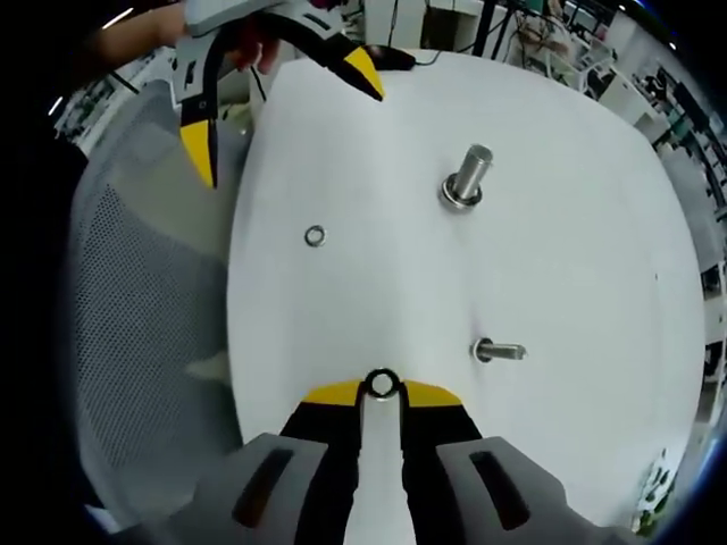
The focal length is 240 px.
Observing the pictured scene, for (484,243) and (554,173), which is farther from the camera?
(554,173)

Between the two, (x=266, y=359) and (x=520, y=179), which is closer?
(x=266, y=359)

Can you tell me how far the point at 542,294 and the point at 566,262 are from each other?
2.07 inches

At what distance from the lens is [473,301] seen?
18.1 centimetres

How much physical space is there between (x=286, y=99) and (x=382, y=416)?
39.7 cm

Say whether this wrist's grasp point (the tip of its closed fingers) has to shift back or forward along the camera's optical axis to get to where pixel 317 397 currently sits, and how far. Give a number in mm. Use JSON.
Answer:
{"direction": "back", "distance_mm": 40}

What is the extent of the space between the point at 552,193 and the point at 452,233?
151 mm

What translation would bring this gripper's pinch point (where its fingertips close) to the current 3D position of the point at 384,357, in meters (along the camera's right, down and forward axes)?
(0.006, -0.002, 0.048)

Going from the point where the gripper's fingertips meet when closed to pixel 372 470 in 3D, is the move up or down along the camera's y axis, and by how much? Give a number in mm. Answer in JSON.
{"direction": "down", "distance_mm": 94}

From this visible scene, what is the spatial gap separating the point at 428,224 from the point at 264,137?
225 millimetres

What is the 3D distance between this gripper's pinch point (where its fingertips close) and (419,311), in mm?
74

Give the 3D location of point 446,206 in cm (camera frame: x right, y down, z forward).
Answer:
(6.8, -6.5, 20.4)

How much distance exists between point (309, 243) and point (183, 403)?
0.598ft

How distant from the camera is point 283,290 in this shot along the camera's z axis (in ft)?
0.62

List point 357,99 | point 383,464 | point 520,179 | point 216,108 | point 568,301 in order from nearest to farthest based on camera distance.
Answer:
point 216,108 < point 383,464 < point 568,301 < point 520,179 < point 357,99

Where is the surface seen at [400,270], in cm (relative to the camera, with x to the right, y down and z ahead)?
(2.3, -0.5, 19.0)

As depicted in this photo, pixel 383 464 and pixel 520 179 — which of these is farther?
pixel 520 179

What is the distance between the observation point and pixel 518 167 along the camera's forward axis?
216 millimetres

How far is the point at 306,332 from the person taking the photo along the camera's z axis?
0.592ft

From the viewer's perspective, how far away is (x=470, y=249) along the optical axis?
0.632 ft

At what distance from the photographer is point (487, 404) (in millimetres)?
159

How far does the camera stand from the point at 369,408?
0.537ft

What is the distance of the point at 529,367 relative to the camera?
164mm

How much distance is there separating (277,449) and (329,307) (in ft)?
0.45

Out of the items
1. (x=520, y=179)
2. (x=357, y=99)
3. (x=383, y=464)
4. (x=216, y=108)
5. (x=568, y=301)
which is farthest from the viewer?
(x=357, y=99)

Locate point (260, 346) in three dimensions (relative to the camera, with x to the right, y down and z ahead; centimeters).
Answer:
(-9.2, 5.7, 17.9)

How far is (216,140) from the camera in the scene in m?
0.12
